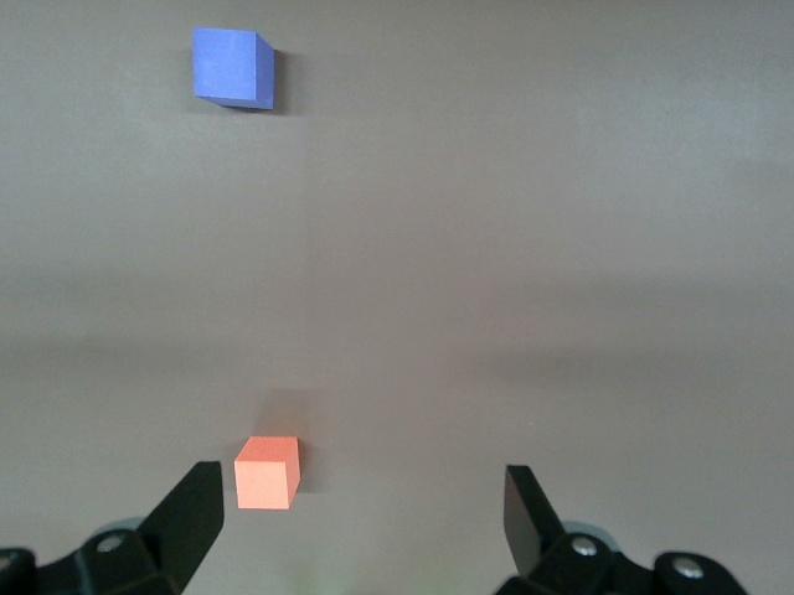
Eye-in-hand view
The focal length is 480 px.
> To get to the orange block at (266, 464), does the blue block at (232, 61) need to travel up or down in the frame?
down
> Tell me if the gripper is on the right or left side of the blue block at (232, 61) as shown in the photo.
right
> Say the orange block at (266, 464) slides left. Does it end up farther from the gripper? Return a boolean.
true
